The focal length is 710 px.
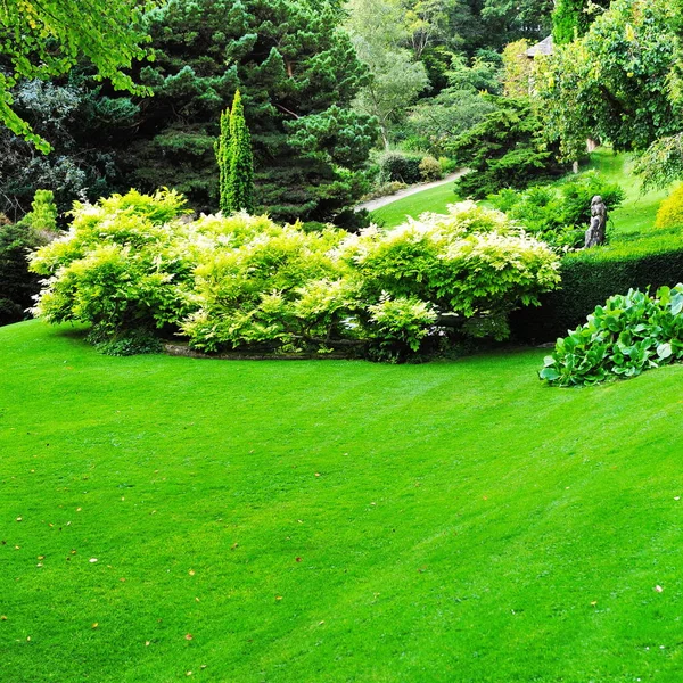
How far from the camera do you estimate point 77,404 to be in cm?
969

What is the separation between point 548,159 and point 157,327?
21106 millimetres

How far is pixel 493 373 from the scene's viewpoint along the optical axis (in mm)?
10320

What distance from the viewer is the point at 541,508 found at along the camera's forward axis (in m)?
5.34

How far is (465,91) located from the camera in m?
40.7

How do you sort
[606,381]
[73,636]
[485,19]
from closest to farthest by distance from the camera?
[73,636] → [606,381] → [485,19]

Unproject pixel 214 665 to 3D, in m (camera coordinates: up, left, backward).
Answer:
(-1.97, 0.77, -4.36)

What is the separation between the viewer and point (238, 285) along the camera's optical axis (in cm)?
1214

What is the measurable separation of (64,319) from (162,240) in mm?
2385

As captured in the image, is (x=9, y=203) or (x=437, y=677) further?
(x=9, y=203)

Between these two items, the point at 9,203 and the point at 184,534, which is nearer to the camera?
the point at 184,534

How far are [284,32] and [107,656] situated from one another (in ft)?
82.8

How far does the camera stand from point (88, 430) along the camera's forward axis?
8.62 meters

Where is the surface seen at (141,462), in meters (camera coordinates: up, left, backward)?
(-1.30, 2.13, -7.64)

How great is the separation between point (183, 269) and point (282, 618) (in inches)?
373

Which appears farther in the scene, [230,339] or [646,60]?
[646,60]

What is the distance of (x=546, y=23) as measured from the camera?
50.4 m

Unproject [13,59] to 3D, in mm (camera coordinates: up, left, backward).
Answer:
(2729, 3181, -6922)

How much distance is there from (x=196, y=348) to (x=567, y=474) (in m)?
7.92

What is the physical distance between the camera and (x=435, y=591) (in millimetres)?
4547

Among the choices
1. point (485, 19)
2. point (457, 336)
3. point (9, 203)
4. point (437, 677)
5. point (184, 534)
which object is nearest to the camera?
point (437, 677)

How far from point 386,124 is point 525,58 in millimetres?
8714

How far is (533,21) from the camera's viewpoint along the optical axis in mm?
52594
